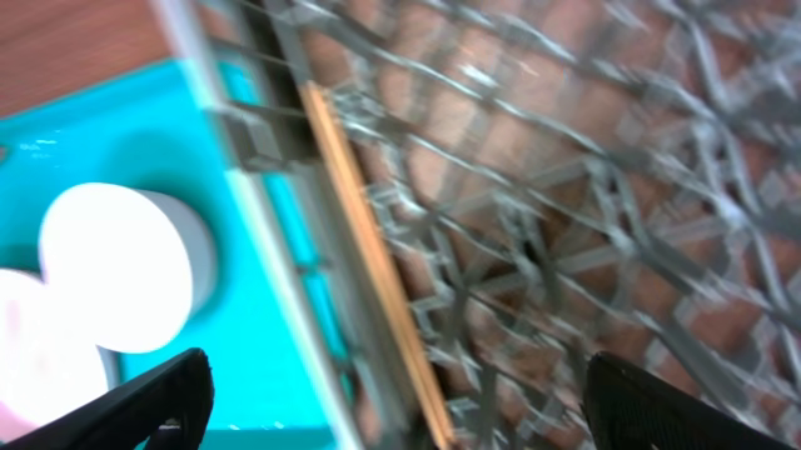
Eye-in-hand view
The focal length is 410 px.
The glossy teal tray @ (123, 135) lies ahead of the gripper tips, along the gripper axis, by 23.9 centimeters.
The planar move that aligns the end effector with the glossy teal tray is 21.4 centimeters left and 0.4 centimeters up.
